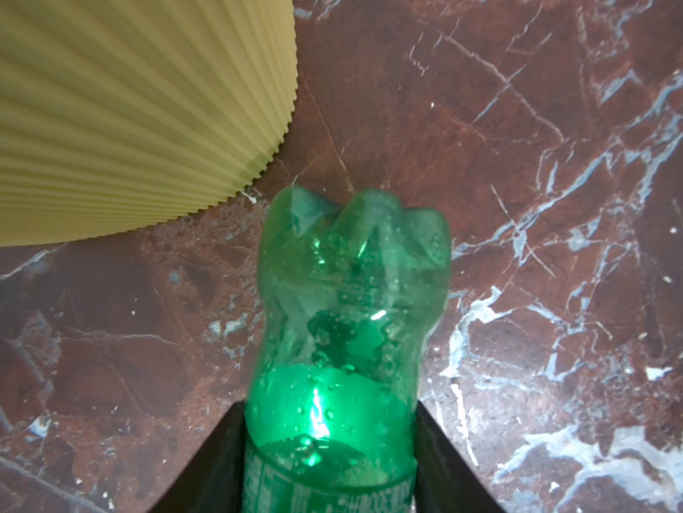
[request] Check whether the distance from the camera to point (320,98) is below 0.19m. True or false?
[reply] True
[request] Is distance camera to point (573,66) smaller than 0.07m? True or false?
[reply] False
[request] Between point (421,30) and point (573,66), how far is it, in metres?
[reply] ~0.064m
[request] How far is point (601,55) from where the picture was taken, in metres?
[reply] It's 0.123m away.
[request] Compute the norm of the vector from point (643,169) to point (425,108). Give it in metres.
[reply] I get 0.090m.
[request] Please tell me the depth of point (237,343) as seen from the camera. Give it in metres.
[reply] 0.134m, roughly.
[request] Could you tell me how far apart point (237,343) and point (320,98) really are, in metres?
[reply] My estimate is 0.111m.
